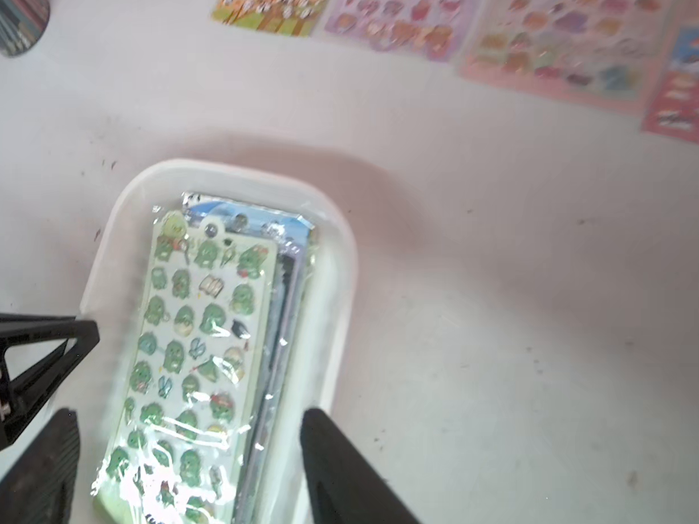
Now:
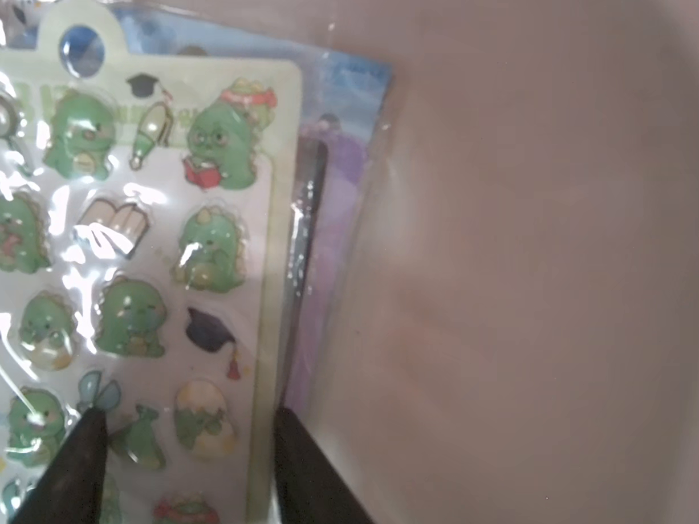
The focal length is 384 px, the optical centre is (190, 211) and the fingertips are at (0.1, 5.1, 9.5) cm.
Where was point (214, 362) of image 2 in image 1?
[240, 340]
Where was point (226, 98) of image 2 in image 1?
[252, 249]
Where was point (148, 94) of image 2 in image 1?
[228, 245]
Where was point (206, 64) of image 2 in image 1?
[246, 238]
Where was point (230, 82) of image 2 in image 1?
[253, 244]
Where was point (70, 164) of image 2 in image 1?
[202, 263]
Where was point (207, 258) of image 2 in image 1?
[241, 301]
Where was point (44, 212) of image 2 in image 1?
[191, 278]
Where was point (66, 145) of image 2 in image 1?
[201, 257]
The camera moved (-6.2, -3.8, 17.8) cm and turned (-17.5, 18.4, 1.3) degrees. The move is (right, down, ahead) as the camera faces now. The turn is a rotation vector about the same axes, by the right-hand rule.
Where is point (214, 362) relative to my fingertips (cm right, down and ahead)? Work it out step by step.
In image 1: (240, 340)
Lens distortion: small, but non-square pixels can throw off triangulation
Depth ≈ 9.8 cm
Right of the camera ≈ 0.6 cm
Down from the camera ≈ 3.6 cm
From the fingertips = (right, down, depth) − fingertips = (0.6, 3.6, 9.8) − (0.1, 5.1, 9.5) = (0.5, -1.5, 0.3) cm
Between the fingers? maybe
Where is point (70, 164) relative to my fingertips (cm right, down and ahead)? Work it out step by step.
In image 1: (202, 263)
Lens distortion: small, but non-square pixels can throw off triangulation
Depth ≈ 9.4 cm
Right of the camera = (x − centre x) × depth ÷ focal length = (70 − 190) × 9.4 ÷ 384 = -2.9 cm
Down from the camera = (y − centre y) × depth ÷ focal length = (164 − 211) × 9.4 ÷ 384 = -1.2 cm
From the fingertips = (right, down, depth) − fingertips = (-2.9, -1.2, 9.4) − (0.1, 5.1, 9.5) = (-3.0, -6.3, -0.1) cm
Between the fingers? no
